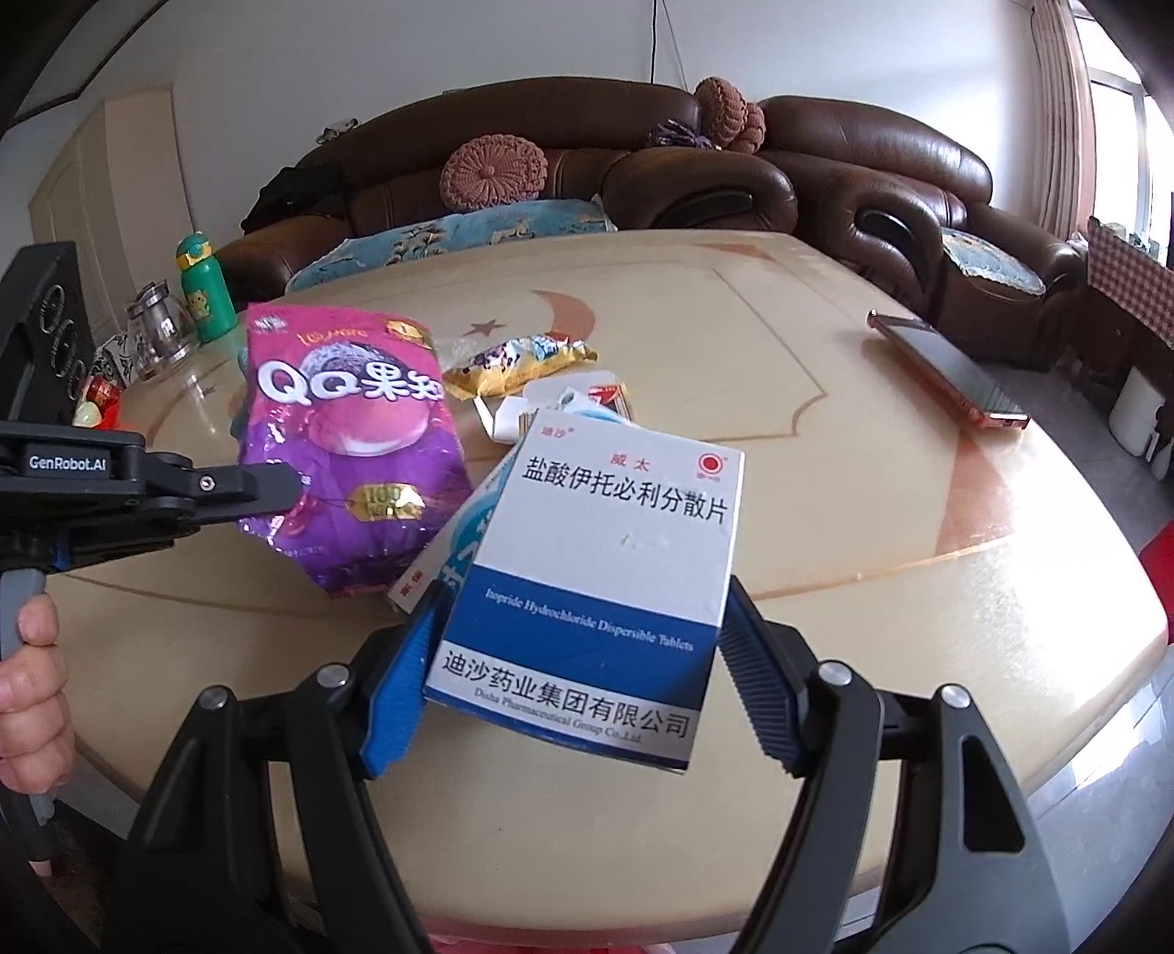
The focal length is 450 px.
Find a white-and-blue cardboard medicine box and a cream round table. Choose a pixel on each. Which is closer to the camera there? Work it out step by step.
White-and-blue cardboard medicine box: at (602, 573), depth ≈ 10.2 cm
Cream round table: at (918, 514), depth ≈ 18.6 cm
Compare the depths: 10.2 < 18.6
Answer: white-and-blue cardboard medicine box
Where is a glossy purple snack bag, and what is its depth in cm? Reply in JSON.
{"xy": [345, 448], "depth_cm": 16.0}
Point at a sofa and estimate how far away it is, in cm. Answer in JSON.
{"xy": [661, 169], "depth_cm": 91.5}
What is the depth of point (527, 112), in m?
1.21
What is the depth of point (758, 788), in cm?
11.1
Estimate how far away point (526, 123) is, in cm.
122.7
